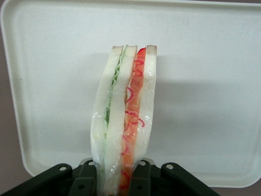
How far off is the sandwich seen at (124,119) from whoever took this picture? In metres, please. The sandwich seen at (124,119) appears at a camera distance of 0.112 m.
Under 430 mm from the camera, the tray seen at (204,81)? Yes
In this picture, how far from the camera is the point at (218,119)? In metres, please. Relative to the camera, the point at (218,119) sits at a depth of 0.234 m.
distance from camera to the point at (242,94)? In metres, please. In camera coordinates, the point at (242,94) has a depth of 0.224 m.
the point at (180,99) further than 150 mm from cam Yes
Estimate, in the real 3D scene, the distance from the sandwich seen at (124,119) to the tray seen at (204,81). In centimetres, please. The distance from the sandwich seen at (124,119) to the tray seen at (204,81) is 15.7 cm.
